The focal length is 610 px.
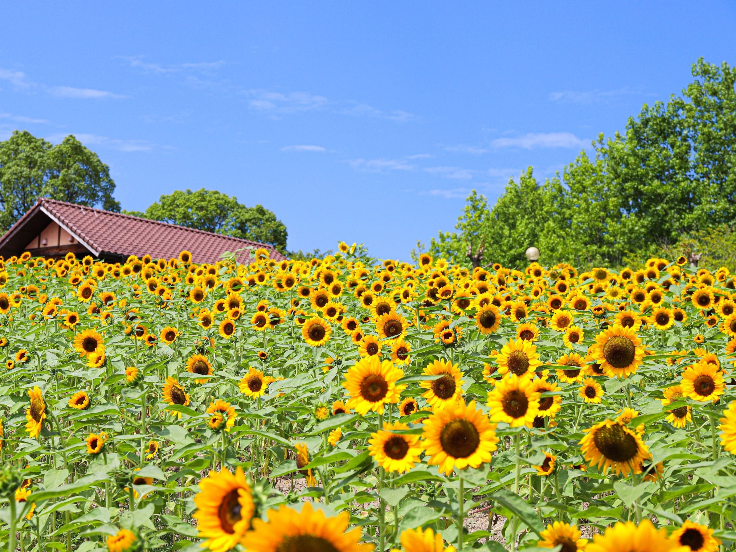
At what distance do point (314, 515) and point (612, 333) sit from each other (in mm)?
2616

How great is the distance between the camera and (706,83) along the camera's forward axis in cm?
4269

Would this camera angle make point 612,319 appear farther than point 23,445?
Yes

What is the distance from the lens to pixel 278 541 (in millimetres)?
1327

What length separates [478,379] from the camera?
5.05 m

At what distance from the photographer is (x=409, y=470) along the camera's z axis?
2.29 m

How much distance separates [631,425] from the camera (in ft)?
8.07

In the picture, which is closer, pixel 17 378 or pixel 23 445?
pixel 23 445

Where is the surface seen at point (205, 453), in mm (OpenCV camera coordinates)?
(-1126, 1233, 4234)

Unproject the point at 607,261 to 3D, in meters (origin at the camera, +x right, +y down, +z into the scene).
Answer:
(15.79, -0.94, 40.28)

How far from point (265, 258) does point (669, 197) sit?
3905cm

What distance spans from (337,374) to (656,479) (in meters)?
1.80

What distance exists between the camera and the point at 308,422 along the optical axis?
145 inches

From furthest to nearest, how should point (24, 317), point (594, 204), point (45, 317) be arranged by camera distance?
point (594, 204), point (24, 317), point (45, 317)

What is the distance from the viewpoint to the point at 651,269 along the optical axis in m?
7.09

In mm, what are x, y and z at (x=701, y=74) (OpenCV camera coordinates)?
(23617, -14276, 43188)

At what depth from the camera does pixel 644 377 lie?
13.7 ft

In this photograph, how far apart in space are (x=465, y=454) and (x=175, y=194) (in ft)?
190

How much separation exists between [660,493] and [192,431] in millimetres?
2279

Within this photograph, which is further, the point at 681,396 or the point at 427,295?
the point at 427,295

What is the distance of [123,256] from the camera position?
816 inches

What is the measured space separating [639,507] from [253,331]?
4.31 m

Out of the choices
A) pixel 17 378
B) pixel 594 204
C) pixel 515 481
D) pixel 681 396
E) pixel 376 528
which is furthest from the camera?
pixel 594 204
